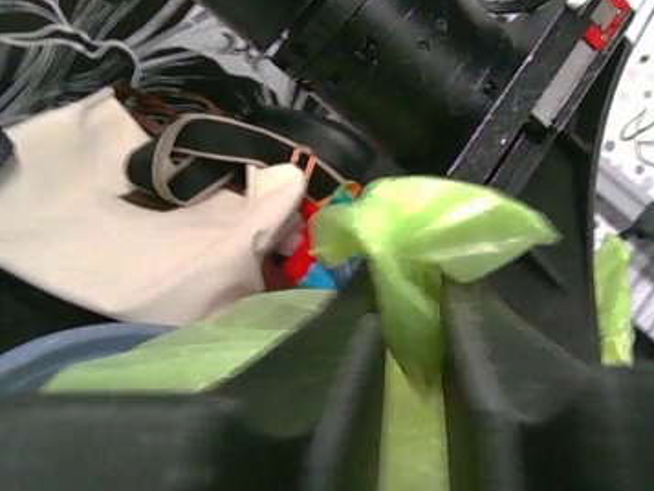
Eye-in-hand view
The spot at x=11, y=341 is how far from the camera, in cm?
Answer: 55.7 centimetres
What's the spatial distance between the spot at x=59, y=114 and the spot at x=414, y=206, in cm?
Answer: 61.4 centimetres
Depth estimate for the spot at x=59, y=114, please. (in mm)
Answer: 680 millimetres
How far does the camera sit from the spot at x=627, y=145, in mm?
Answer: 677 millimetres
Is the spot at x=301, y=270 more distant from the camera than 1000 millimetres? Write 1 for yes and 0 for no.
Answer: 0
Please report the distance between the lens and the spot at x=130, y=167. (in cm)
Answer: 67.3 centimetres
